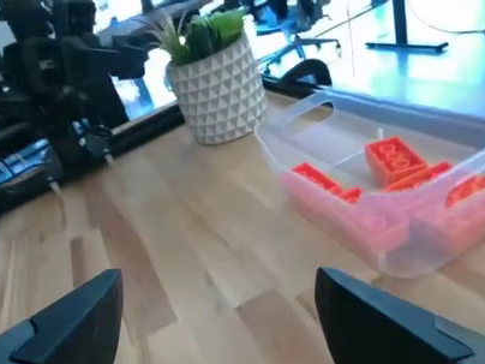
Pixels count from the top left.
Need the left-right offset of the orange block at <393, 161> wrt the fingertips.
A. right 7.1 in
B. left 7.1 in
A. right 7.1 in
